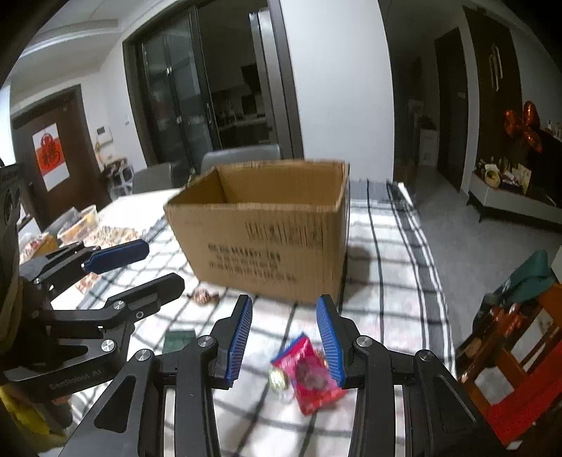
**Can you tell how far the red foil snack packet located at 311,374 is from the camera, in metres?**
0.181 m or so.

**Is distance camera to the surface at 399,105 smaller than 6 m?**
yes

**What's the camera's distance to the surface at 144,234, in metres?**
0.544 m, roughly.

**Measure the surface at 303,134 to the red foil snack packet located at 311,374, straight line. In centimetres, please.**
Around 136.7 cm.

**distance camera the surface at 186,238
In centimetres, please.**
The camera is 28.0 cm from the surface at 186,238.

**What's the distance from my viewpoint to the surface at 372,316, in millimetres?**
Around 253 mm.

